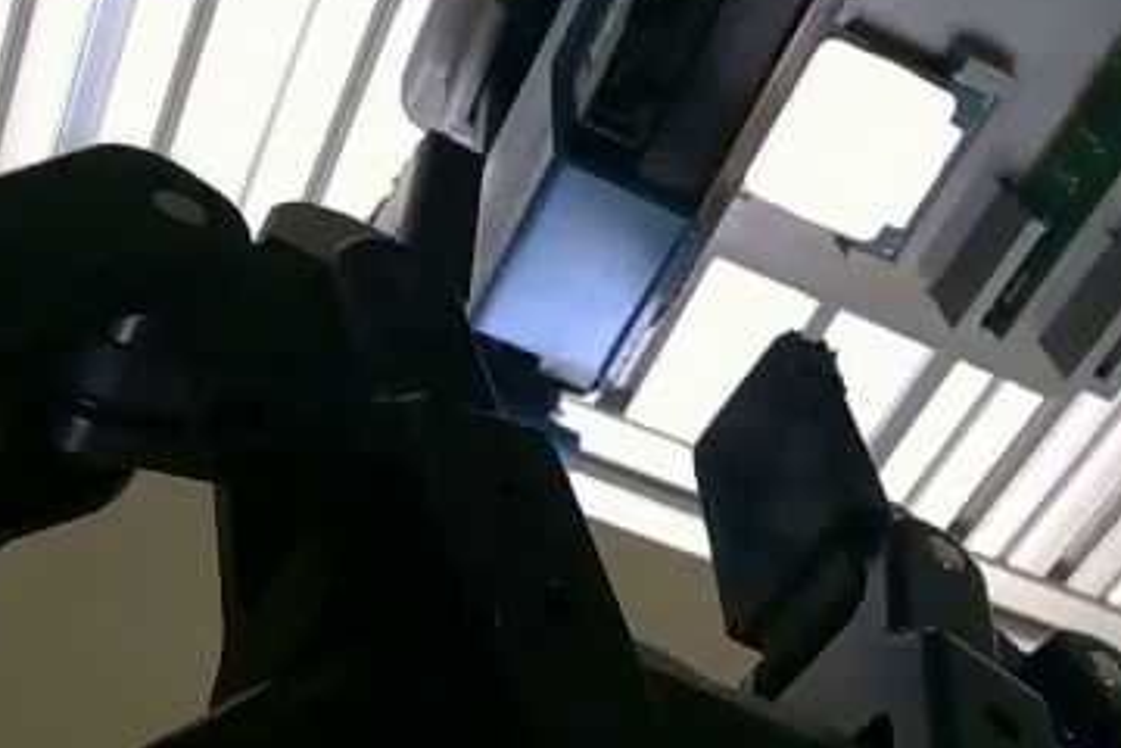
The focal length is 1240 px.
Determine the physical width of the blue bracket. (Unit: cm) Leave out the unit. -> 1.9
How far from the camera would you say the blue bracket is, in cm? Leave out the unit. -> 16.0
